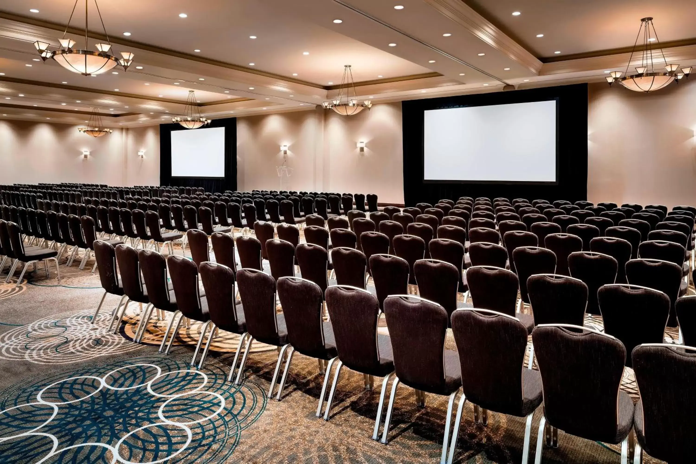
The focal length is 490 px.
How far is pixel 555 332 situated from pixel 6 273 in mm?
8116

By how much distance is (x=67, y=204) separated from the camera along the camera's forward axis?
34.0 ft

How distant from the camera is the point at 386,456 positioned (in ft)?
8.93

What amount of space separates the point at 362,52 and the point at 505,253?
9094mm

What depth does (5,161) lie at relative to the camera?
933 inches

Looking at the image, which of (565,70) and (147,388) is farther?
(565,70)

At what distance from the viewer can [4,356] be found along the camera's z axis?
4203 millimetres

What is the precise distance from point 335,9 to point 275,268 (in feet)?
15.6

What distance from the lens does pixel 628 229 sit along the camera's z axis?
19.6 feet

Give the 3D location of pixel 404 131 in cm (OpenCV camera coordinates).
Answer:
(202, -356, 1739)

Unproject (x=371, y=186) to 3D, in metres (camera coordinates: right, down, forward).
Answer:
(0.92, -1.75, 19.05)

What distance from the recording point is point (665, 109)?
13.4 metres

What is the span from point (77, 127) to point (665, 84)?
86.6 ft

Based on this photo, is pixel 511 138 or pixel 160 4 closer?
pixel 160 4

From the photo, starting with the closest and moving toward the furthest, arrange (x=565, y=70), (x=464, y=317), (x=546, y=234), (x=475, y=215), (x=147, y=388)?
(x=464, y=317)
(x=147, y=388)
(x=546, y=234)
(x=475, y=215)
(x=565, y=70)

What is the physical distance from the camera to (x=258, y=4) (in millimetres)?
8898

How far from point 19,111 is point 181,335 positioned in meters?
22.8

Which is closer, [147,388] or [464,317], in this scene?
[464,317]

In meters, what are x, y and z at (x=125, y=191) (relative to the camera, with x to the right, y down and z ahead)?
(-7.96, -1.43, 17.56)

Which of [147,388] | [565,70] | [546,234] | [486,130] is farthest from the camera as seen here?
[486,130]

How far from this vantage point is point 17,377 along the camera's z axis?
3766mm

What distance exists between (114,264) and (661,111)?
14345mm

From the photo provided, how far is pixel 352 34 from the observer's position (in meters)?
9.41
